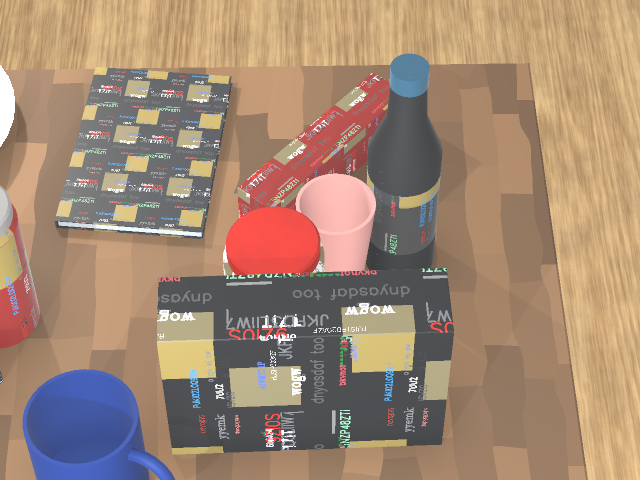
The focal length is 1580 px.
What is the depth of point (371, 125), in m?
1.42
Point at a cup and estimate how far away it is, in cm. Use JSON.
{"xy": [340, 214], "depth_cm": 132.7}
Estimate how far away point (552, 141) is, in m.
2.68
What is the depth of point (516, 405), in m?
1.28
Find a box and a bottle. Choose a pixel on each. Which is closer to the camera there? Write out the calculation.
Box: at (320, 148), depth ≈ 139.1 cm
Bottle: at (404, 172), depth ≈ 125.0 cm
Depths: 125.0 < 139.1
Closer to the camera: bottle
